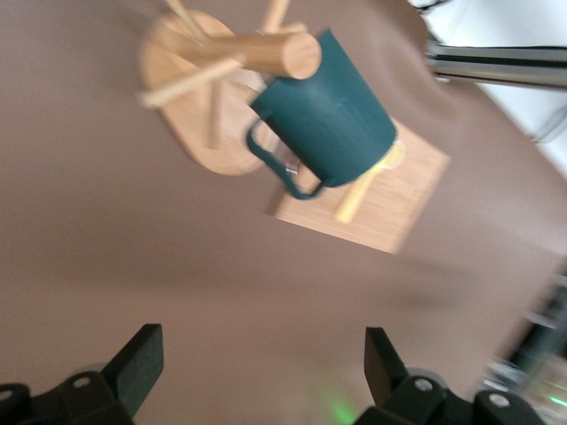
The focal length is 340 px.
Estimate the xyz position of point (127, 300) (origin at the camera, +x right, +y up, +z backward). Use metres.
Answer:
(-0.244, -0.129, -0.524)

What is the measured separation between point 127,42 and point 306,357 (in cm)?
70.3

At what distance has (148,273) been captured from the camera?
0.522 metres

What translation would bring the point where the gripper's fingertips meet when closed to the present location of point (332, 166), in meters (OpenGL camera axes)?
(0.047, 0.102, -0.110)

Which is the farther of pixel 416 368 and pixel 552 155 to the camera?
pixel 416 368

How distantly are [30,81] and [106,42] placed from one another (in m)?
0.090

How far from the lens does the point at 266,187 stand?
55.9cm

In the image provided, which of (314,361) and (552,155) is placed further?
(552,155)

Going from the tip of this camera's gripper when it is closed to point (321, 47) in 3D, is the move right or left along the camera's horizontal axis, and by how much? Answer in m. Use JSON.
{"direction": "right", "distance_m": 0.033}

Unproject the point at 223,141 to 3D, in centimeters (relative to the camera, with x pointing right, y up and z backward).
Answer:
(-8.9, 10.7, -48.8)

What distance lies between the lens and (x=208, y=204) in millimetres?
523

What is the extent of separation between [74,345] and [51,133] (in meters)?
0.318

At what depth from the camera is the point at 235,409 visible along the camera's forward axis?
75.2cm

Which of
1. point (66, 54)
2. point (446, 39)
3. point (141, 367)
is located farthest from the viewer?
point (446, 39)

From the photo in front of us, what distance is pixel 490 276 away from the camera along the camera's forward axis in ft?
3.545

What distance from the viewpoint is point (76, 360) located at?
524 mm

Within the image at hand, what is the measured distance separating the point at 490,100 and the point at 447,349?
0.826 m

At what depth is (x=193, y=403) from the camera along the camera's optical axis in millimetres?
683

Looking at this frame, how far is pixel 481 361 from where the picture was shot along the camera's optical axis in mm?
1352

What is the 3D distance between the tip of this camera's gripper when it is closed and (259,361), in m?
0.612

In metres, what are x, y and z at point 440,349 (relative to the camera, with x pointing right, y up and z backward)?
(0.511, -0.440, -1.128)

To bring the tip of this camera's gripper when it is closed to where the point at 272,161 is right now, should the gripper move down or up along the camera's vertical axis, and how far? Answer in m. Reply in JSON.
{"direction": "up", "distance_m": 0.110}

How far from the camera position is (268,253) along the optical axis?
2.027 feet

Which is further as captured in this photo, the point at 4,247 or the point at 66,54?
the point at 4,247

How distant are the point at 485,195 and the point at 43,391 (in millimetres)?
1004

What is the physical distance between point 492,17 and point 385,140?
561 mm

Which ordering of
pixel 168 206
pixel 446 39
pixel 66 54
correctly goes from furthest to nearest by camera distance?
pixel 446 39 → pixel 168 206 → pixel 66 54
